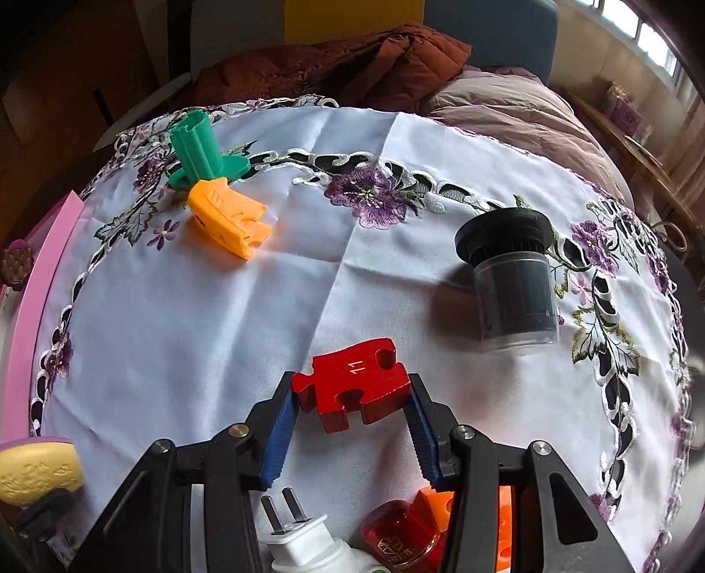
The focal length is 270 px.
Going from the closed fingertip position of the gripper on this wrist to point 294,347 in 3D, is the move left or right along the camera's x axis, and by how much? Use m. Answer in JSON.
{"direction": "left", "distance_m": 0.028}

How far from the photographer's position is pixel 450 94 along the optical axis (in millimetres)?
327

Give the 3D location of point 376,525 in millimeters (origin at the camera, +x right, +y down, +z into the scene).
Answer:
(10, 84, 80)

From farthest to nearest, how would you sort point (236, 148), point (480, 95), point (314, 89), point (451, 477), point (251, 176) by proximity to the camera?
point (314, 89), point (480, 95), point (236, 148), point (251, 176), point (451, 477)

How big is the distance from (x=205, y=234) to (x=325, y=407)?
0.449 ft

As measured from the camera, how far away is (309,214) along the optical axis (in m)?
0.165

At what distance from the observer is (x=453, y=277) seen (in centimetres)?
14.9

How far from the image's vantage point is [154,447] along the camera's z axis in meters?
0.061

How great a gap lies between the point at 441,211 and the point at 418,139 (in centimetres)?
9.4

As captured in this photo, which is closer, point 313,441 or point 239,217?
point 313,441

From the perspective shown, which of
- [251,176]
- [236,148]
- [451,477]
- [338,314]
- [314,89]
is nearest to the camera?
[451,477]

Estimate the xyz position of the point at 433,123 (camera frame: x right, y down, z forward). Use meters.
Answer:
(0.088, -0.197, 0.229)

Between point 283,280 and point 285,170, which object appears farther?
point 285,170

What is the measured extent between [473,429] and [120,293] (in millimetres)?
216

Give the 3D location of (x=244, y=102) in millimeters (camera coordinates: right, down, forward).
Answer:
(-134, -261, 250)

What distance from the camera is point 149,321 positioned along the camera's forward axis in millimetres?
132

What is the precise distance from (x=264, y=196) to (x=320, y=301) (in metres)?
0.093

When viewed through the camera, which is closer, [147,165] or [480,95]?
[147,165]

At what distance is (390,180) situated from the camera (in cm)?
18.0

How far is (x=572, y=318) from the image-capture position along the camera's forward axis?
137 millimetres

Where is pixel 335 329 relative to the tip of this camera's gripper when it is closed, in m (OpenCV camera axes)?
(-0.009, -0.026, 0.005)

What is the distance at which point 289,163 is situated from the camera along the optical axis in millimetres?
185

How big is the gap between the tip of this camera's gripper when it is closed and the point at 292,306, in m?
0.049

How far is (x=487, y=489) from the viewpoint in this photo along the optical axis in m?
0.052

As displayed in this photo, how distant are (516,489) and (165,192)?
291 millimetres

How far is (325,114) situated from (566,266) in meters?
0.262

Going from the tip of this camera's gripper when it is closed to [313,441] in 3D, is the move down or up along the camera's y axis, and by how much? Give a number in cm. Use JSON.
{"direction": "down", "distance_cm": 2.3}
